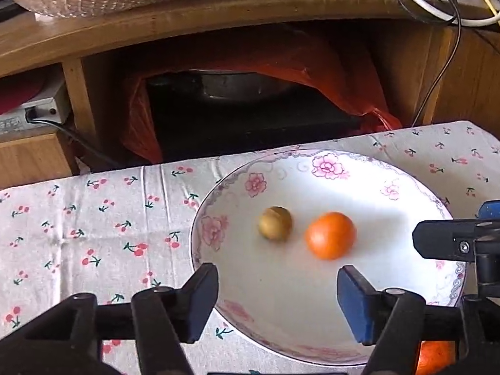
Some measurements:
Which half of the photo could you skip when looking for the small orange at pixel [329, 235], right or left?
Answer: left
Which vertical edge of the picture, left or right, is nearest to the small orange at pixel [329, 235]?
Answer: right
